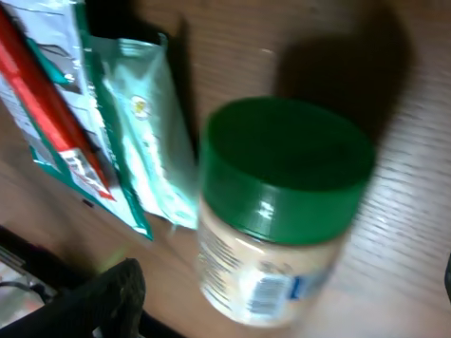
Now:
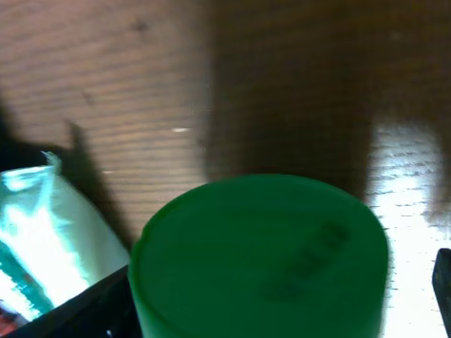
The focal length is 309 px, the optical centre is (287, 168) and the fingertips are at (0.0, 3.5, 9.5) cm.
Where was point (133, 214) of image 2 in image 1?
[204, 105]
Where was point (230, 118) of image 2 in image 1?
[307, 55]
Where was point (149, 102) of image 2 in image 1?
[252, 21]
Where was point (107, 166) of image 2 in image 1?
[199, 61]
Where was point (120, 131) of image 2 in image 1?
[219, 36]
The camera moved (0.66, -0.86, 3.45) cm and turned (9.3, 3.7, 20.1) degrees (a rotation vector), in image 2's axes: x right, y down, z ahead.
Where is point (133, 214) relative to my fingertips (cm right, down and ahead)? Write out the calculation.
Match in image 1: (204, 105)
Lens distortion: small
Without the rotation = (204, 105) rotated by (-9.3, -3.7, -20.1) degrees = (176, 190)
Parallax in x = 176 - 133 = 43 px
Pixels from centre = 176 - 287 = -111 px
Depth = (focal length * move right - pixels from centre * move ahead) / parallax = (309 * 0.66 - (-111) * 3.45) / 43 = (203.94 - (-382.95)) / 43 = 586.89 / 43 = 13.6 cm
Right of the camera = (x - centre x) * depth / focal length = (133 - 287) * 13.6 / 309 = -6.8 cm
Down from the camera = (y - centre y) * depth / focal length = (214 - 168) * 13.6 / 309 = 2.0 cm
Offset = (right, down, depth) - fingertips = (-6.8, 2.0, 13.6) - (0.0, 3.5, 9.5) = (-6.8, -1.5, 4.1) cm
Would closing now pinch that exact spot? no
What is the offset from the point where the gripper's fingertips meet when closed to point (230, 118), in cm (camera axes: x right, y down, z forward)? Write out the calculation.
Match in image 1: (307, 55)
Lens distortion: small
Without the rotation = (307, 55) rotated by (-9.3, -3.7, -20.1) degrees = (257, 111)
Parallax in x = 257 - 230 = 27 px
Pixels from centre = 257 - 287 = -30 px
Depth = (focal length * move right - pixels from centre * move ahead) / parallax = (309 * 0.66 - (-30) * 3.45) / 27 = (203.94 - (-103.5)) / 27 = 307.44 / 27 = 11.4 cm
Right of the camera = (x - centre x) * depth / focal length = (230 - 287) * 11.4 / 309 = -2.1 cm
Down from the camera = (y - centre y) * depth / focal length = (118 - 168) * 11.4 / 309 = -1.8 cm
Offset = (right, down, depth) - fingertips = (-2.1, -1.8, 11.4) - (0.0, 3.5, 9.5) = (-2.1, -5.3, 1.9) cm
Would closing now pinch that exact spot? no
